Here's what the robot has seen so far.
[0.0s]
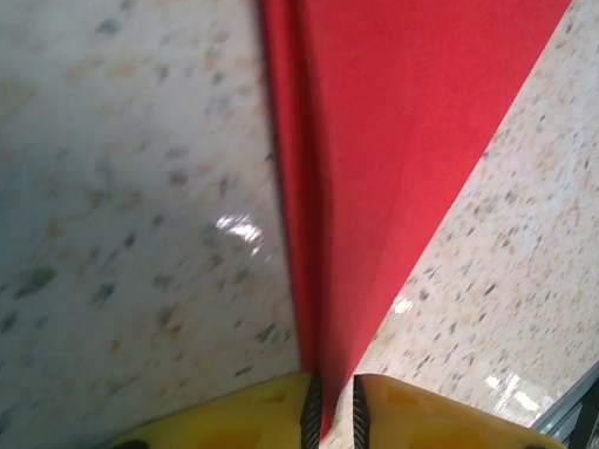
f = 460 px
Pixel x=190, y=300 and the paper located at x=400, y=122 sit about 5 cm from each other.
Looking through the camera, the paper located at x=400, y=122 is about 8 cm away.
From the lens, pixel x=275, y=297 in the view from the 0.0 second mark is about 8 cm away.
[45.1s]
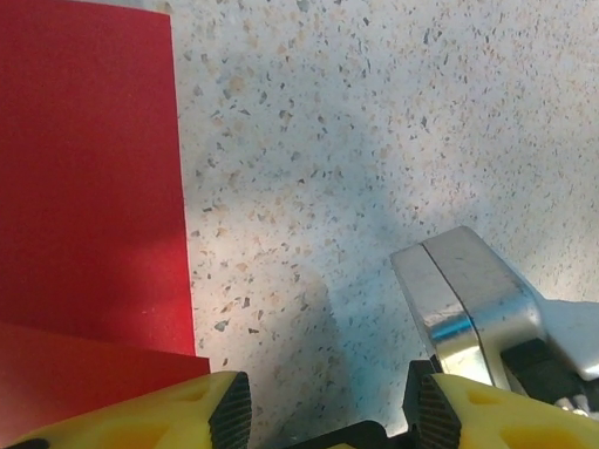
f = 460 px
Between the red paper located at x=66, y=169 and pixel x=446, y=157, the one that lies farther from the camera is pixel x=446, y=157.
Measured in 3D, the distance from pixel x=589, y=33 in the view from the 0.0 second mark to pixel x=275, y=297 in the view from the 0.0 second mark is 11 cm.
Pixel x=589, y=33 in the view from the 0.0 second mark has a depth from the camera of 12 cm.
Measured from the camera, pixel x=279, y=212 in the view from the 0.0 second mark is 7 cm away.
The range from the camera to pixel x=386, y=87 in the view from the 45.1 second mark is 16 cm.
